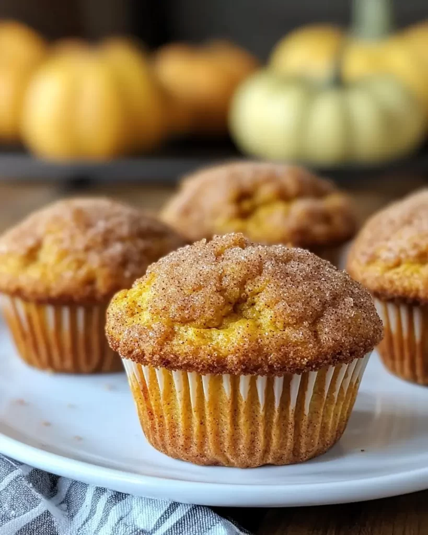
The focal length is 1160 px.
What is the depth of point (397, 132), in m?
0.703
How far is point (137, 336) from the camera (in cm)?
32.6
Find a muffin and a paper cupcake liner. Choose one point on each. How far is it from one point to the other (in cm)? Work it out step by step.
Muffin: pixel (243, 351), depth ≈ 31.5 cm
Paper cupcake liner: pixel (243, 413), depth ≈ 33.1 cm
Offset in the image plane ≈ 1.8 cm
Depth offset = 33.1 − 31.5 = 1.6 cm
Distance = √(offset in the image plane² + depth offset²) = √(1.8² + 1.6²) = 2.4 cm
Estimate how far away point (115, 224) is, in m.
0.409
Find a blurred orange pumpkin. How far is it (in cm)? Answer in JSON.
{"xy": [93, 103], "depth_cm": 72.0}
